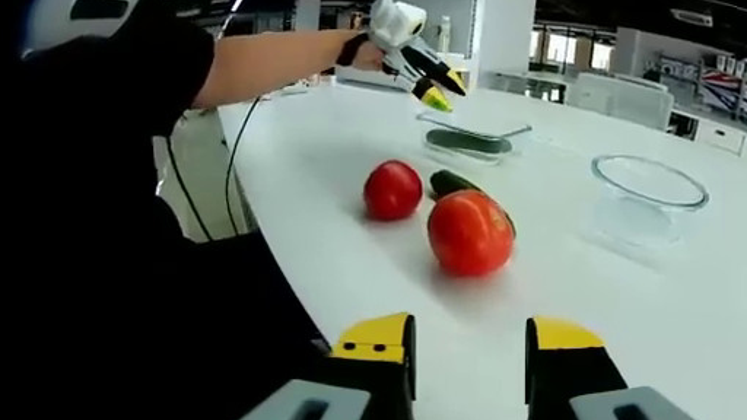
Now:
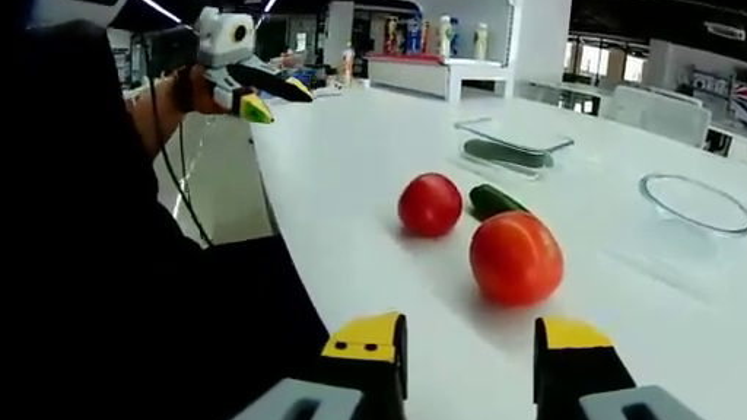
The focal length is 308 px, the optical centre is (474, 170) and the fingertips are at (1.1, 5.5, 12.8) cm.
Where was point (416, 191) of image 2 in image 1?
[379, 178]
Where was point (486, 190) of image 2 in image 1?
[445, 175]
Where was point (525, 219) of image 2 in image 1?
[476, 197]
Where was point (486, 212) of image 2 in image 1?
[442, 193]
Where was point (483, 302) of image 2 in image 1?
[441, 275]
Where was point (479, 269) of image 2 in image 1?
[436, 245]
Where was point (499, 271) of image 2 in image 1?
[453, 246]
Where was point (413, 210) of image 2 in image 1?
[377, 196]
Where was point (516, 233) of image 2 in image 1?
[467, 209]
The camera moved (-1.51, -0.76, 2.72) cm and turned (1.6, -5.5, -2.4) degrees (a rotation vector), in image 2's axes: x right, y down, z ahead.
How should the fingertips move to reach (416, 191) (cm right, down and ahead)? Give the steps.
Same point in image 1: (379, 178)
Lens distortion: small
With the camera's turn undone = (379, 178) rotated by (-1.6, 5.5, 2.4) degrees = (410, 183)
Shift in y = 183 - 191 = -8 px, too small to triangulate
Estimated depth: about 31.6 cm
Right of the camera: about -6.1 cm
Down from the camera: about 2.3 cm
Offset = (right, down, depth) - fingertips = (-6.1, 2.3, 31.6) - (1.1, 5.5, 12.8) = (-7.2, -3.2, 18.8) cm
Would closing now pinch that exact spot? no
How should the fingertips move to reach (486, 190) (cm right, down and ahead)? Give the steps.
Same point in image 1: (445, 175)
Lens distortion: small
With the camera's turn undone = (445, 175) rotated by (-1.6, 5.5, 2.4) degrees = (474, 183)
Shift in x = 474 - 486 = -12 px
Pixels from centre = 474 - 474 = 0 px
Depth = (focal length * move right - pixels from centre * move ahead) / shift = (308 * (-1.51) - 0 * 2.72) / (-12) = (-465.08 - 0) / (-12) = -465.08 / (-12) = 38.8 cm
Right of the camera = (x - centre x) * depth / focal length = (486 - 474) * 38.8 / 308 = 1.5 cm
Down from the camera = (y - centre y) * depth / focal length = (190 - 170) * 38.8 / 308 = 2.5 cm
Offset = (right, down, depth) - fingertips = (1.5, 2.5, 38.8) - (1.1, 5.5, 12.8) = (0.4, -3.0, 26.0) cm
Would closing now pinch that exact spot? no
